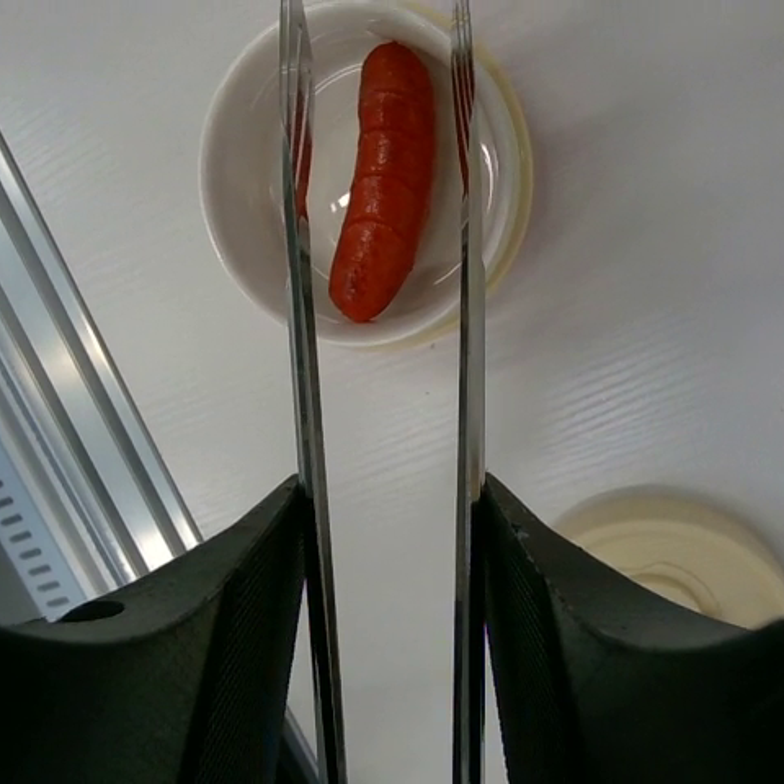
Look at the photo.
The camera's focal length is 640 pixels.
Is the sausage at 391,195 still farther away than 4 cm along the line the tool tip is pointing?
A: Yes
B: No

A

